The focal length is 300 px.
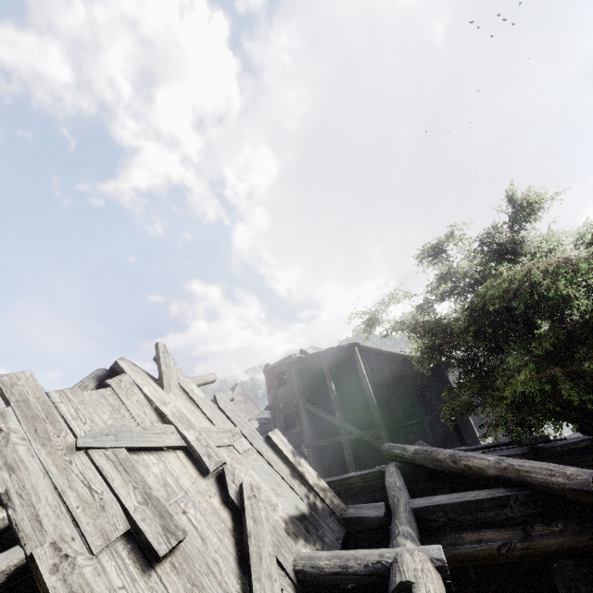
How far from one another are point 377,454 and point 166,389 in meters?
18.4

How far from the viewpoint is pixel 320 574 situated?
3.58m

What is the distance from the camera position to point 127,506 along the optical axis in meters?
3.17

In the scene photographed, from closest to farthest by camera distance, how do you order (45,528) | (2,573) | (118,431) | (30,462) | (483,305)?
1. (2,573)
2. (45,528)
3. (30,462)
4. (118,431)
5. (483,305)

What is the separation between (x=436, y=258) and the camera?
1248 cm

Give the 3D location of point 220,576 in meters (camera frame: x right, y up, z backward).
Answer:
(-0.81, -3.02, -3.20)

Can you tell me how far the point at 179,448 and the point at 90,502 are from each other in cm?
132

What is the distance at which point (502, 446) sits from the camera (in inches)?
313

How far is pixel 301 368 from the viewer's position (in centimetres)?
2083

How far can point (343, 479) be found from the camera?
24.3ft

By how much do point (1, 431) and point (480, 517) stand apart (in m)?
6.53

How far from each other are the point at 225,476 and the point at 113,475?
1468 millimetres

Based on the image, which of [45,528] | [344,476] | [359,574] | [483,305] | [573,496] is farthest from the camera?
[483,305]

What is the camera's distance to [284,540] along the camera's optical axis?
156 inches

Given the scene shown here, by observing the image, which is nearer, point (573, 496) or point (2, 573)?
point (2, 573)

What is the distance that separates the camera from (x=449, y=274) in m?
12.3

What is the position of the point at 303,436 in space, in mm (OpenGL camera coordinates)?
(454, -9180, -19391)

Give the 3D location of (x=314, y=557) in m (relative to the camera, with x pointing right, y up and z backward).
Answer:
(0.23, -3.30, -3.75)

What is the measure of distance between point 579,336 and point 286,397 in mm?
16227

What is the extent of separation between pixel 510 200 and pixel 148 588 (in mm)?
14470

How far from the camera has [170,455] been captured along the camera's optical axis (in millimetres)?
4137

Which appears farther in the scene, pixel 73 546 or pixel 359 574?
pixel 359 574

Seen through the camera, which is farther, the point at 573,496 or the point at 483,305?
the point at 483,305
